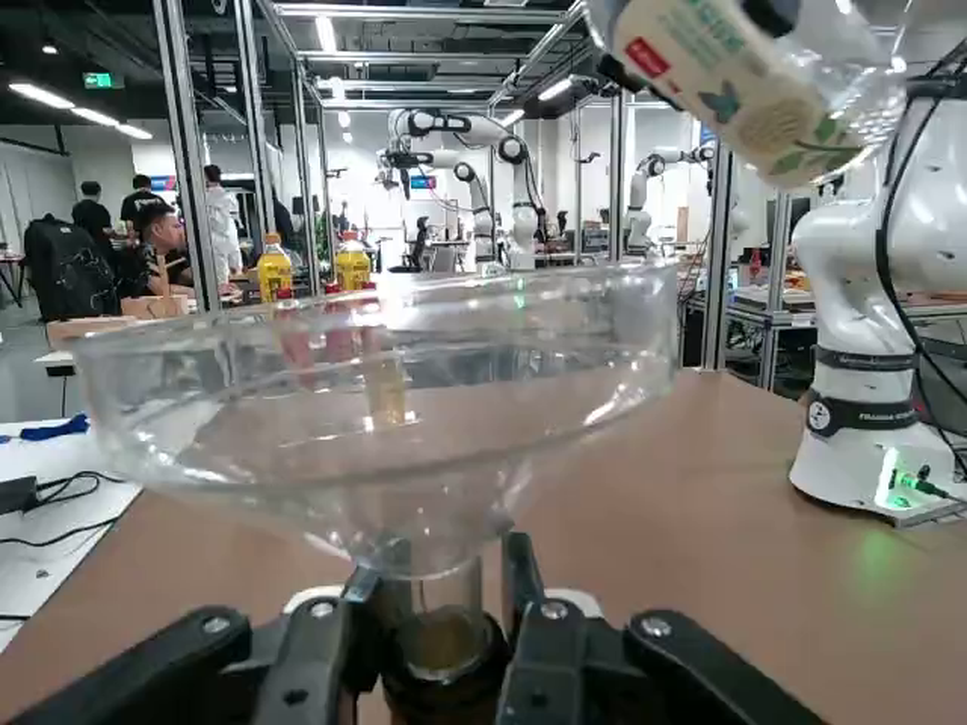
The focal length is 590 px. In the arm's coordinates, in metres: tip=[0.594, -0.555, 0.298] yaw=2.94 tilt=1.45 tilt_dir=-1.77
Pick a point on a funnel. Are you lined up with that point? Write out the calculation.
Funnel: pixel (376, 407)
Going straight down, the gripper lands at: (455, 560)
Gap right in the image: about -0.009 m
Gap up in the image: about -0.030 m, after correcting for the viewing angle (in raw pixels, the point is above the landing spot)
Image right, in the arm's axes = (cos(yaw), sin(yaw)) = (cos(2.94), sin(2.94)) = (-0.980, 0.200)
Image up, in the arm's axes = (-sin(yaw), cos(yaw)) = (-0.200, -0.980)
Move = gap right * image right + gap up * image up = -0.009 * (-0.980, 0.200) + (-0.030) * (-0.200, -0.980) = (0.015, 0.028) m
New position = tip + move = (0.594, -0.555) + (0.015, 0.028) = (0.609, -0.527) m
Length of the move = sqrt(0.015^2 + 0.028^2) = 0.032 m
Lined up (within 0.02 m)? 0.032 >= 0.02, so no
